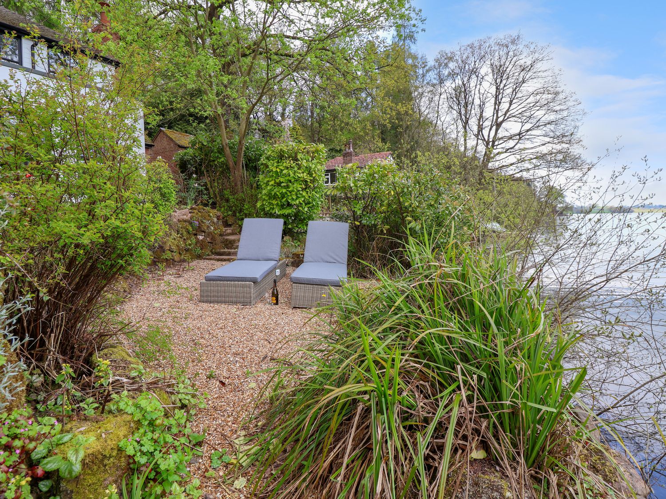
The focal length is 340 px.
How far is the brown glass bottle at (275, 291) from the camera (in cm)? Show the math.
Edge pixels: (275, 278), (274, 305)
Real size ≈ 37.7 cm
Size in pixels = √((275 - 274)² + (305 - 278)²) = 27 px
Depth = focal length × real size / size in pixels = 340 × 37.7 / 27 = 474.7 cm
